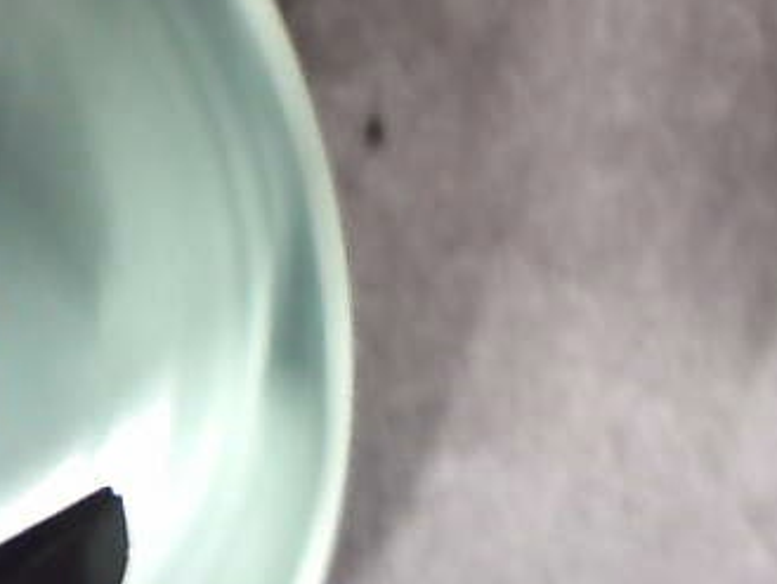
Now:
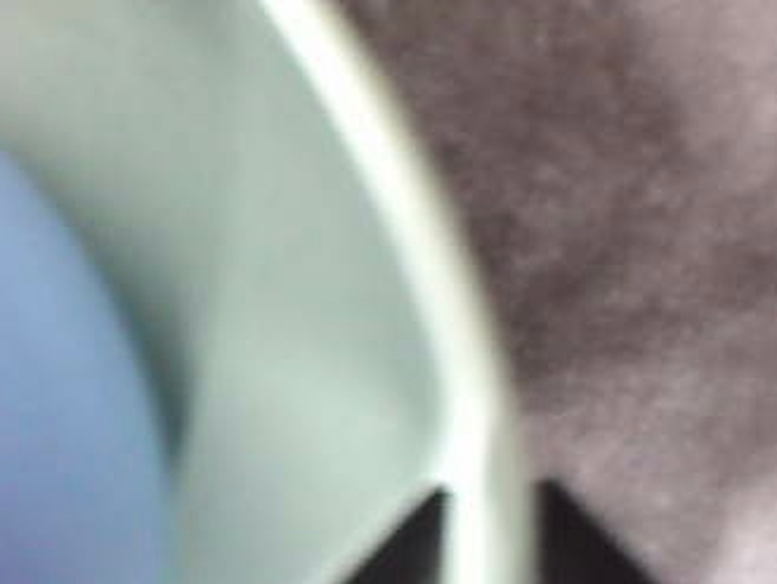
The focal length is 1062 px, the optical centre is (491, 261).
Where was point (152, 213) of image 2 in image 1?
out of view
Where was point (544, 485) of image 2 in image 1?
on the gripper
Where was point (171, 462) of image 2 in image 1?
out of view
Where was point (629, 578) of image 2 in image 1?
on the gripper
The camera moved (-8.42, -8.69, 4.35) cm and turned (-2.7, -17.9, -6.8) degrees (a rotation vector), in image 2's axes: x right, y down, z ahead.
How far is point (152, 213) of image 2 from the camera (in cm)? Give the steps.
Same point in image 1: out of view, so can't triangulate
Estimated depth ≈ 13.7 cm
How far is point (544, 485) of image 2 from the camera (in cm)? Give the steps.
Same point in image 1: it moves with the camera, so can't triangulate
Estimated depth ≈ 12.0 cm
